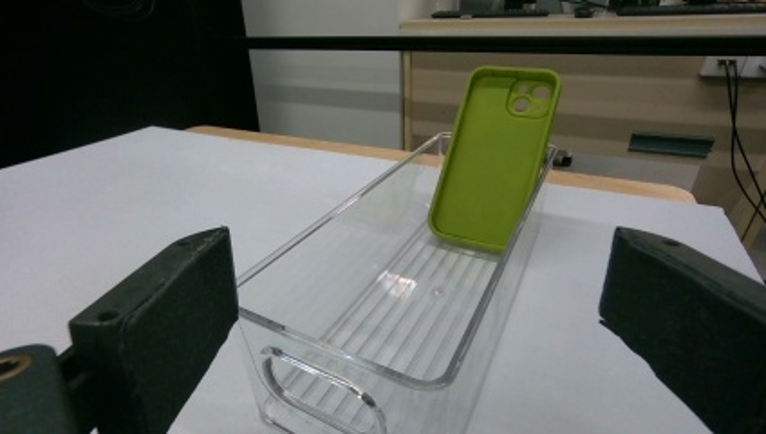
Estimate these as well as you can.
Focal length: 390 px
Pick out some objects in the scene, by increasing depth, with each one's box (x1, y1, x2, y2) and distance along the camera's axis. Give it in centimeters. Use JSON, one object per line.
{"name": "clear plastic bin", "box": [238, 134, 555, 434], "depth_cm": 24.5}
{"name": "green phone case", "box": [428, 67, 560, 251], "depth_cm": 32.0}

